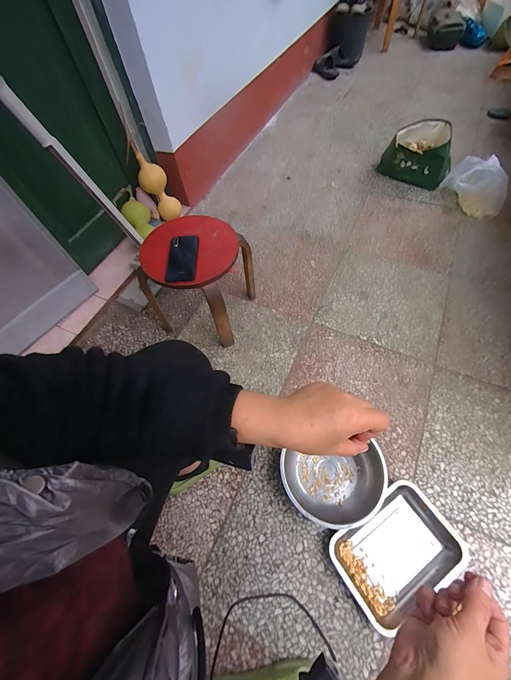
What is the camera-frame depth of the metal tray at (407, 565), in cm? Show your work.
Opposite edges: (352, 596), (444, 517)
Actual size across the line of sight ≈ 27.5 cm
Apparent size = sqrt((444 - 352)^2 + (596 - 517)^2) = 121 px
Focal length ≈ 280 px
Distance from the camera = focal length * actual size / apparent size = 280 * 27.5 / 121 = 63.6 cm
